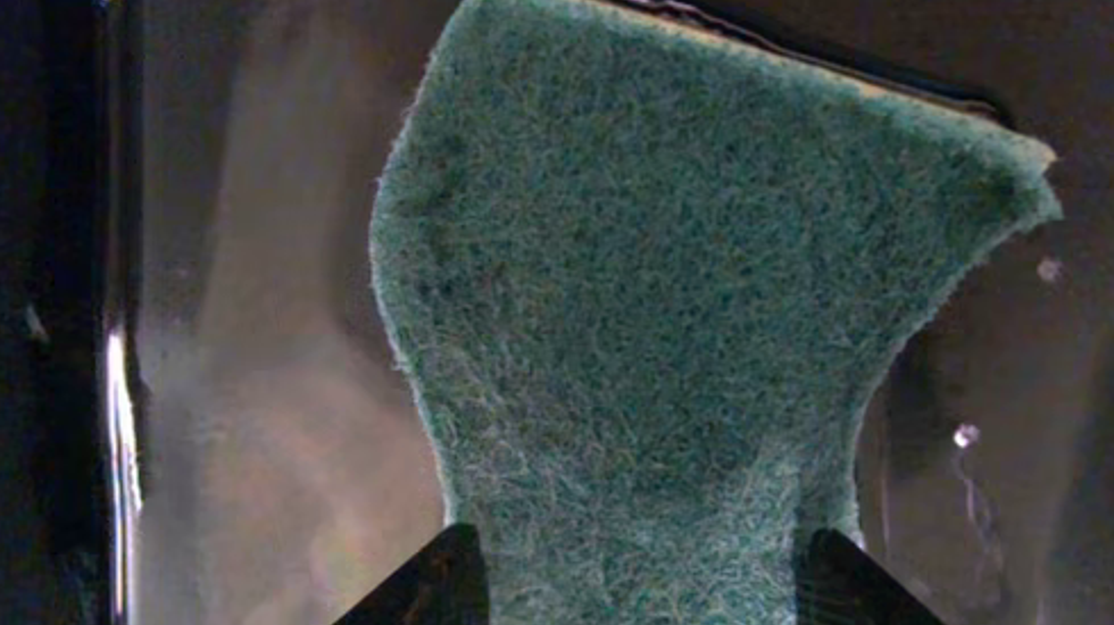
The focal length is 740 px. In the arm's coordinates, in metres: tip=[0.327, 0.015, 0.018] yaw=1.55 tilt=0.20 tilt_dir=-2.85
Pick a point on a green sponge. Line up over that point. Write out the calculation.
Green sponge: pixel (683, 307)
Spot straight below the gripper: (641, 478)
Gap right in the image ≈ 0.006 m
Gap up in the image ≈ 0.030 m
Image right, in the arm's axes = (cos(yaw), sin(yaw)) = (cos(1.55), sin(1.55)) = (0.021, 1.000)
Image up, in the arm's axes = (-sin(yaw), cos(yaw)) = (-1.000, 0.021)
Move = gap right × image right + gap up × image up = 0.006 × (0.021, 1.000) + 0.030 × (-1.000, 0.021) = (-0.030, 0.007) m
Goal = tip + move = (0.327, 0.015) + (-0.030, 0.007) = (0.297, 0.022) m
Distance to move = √((-0.030)² + 0.007²) = 0.031 m
Lined up before the move (within 0.02 m)? 0.031 ≥ 0.02, so no
